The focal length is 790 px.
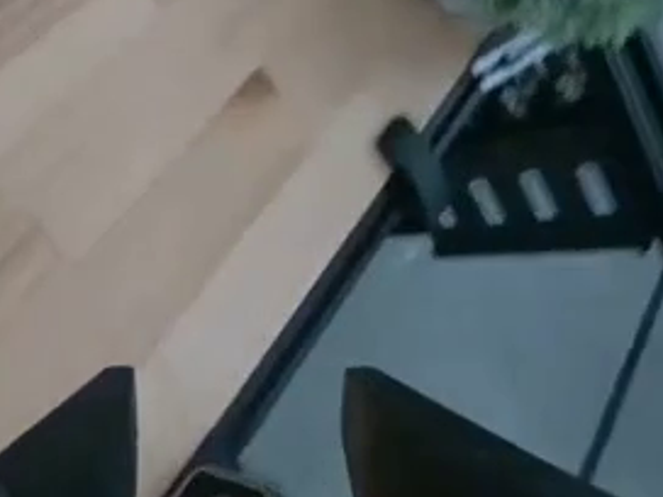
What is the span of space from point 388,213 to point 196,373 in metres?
0.149

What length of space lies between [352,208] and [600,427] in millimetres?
2148

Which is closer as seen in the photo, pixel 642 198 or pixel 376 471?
pixel 376 471

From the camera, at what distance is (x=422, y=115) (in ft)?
1.437

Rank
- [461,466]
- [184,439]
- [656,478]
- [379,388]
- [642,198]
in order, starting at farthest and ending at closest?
[656,478]
[642,198]
[184,439]
[379,388]
[461,466]

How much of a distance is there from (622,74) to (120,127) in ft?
1.323

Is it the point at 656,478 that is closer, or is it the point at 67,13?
the point at 67,13

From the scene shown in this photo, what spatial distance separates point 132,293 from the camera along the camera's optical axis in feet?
0.957

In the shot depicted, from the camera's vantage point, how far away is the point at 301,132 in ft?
1.204

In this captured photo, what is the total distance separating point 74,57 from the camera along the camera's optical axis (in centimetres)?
27.9

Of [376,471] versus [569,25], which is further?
[569,25]

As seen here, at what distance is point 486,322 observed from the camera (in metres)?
1.892

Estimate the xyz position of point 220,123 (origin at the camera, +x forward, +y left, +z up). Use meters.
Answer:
(0.331, 0.047, 0.053)

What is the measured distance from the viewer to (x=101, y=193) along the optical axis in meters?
0.284

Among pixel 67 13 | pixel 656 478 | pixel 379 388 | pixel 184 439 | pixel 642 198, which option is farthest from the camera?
pixel 656 478

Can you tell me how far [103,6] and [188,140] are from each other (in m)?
0.062

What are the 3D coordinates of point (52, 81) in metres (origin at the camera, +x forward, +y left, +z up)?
(0.271, 0.100, 0.060)

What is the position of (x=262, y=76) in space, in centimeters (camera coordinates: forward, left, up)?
(35.0, 3.2, 7.6)

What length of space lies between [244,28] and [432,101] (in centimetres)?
13.7

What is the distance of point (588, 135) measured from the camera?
23.80 inches

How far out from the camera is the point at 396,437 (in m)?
0.089

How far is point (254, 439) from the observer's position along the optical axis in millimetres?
336

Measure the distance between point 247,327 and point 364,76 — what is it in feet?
0.478
